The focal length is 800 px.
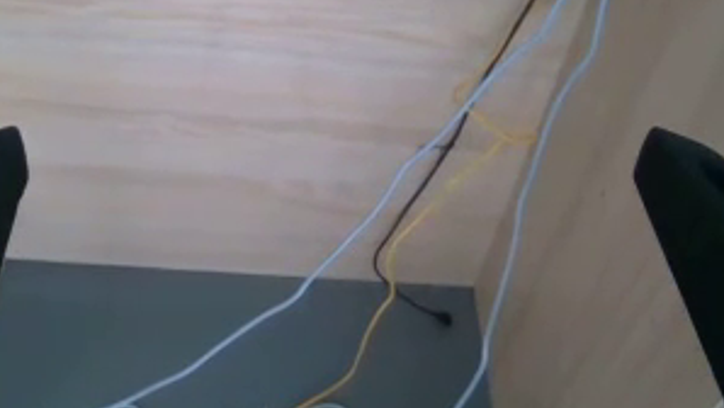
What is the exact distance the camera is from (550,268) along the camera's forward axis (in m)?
0.926

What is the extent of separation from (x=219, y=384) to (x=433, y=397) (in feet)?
0.897

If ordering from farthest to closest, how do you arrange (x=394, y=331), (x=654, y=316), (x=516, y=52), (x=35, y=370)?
(x=394, y=331) > (x=35, y=370) > (x=516, y=52) > (x=654, y=316)

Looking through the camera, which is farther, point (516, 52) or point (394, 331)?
point (394, 331)

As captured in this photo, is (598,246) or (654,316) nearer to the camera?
(654,316)

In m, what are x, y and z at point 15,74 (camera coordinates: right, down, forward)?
(-0.390, -0.145, 0.894)

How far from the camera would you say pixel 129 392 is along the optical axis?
1.021 m

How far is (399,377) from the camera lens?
1085 mm

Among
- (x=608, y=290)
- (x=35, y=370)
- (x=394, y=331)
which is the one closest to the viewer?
(x=608, y=290)

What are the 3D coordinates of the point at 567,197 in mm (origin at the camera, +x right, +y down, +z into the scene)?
(212, -5, 891)

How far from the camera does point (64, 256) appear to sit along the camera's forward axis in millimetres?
1124

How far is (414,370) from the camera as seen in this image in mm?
1093

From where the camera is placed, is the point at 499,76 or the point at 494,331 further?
the point at 494,331

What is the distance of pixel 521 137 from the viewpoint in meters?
0.987

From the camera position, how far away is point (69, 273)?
111.2cm

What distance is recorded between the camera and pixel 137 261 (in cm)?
113.4

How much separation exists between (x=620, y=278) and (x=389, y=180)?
0.345m

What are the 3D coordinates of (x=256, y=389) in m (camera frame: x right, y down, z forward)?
(-0.136, 0.238, 1.047)

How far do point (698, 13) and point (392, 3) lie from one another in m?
0.298

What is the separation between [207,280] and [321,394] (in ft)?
0.740

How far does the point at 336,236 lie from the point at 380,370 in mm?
183

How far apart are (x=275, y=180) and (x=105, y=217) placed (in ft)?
0.781

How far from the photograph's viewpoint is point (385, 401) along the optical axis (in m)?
1.063
